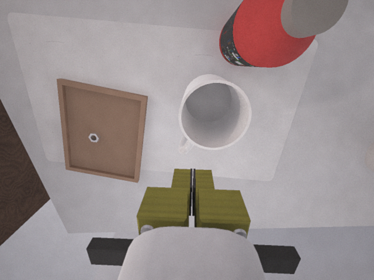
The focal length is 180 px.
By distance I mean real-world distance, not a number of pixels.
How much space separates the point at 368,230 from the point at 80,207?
2.980 ft

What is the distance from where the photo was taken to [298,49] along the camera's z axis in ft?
0.451

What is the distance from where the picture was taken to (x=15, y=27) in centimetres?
25.8

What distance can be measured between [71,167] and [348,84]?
1.631 ft

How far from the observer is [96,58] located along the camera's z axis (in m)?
0.270

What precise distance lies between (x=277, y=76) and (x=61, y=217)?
0.538 meters

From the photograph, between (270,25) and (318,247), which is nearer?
(270,25)

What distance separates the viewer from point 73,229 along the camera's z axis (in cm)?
42.7

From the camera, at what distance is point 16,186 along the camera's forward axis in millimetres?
478

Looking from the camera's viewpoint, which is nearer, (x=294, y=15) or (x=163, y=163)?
(x=294, y=15)

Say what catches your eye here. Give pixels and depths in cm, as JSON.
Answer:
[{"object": "tray", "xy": [105, 120], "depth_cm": 30.6}, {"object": "mug", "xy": [212, 113], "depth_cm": 29.3}, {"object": "nut", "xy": [92, 138], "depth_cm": 31.8}, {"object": "bottle", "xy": [269, 33], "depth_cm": 12.6}]

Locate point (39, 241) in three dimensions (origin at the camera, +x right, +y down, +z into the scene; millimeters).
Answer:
(-1480, 1017, 1759)

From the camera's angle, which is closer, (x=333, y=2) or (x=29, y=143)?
(x=333, y=2)

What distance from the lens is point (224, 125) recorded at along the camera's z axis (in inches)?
10.29

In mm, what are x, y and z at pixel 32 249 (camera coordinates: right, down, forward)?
(-1597, 1126, 1812)

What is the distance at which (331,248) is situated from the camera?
0.564m

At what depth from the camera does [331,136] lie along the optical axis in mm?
306
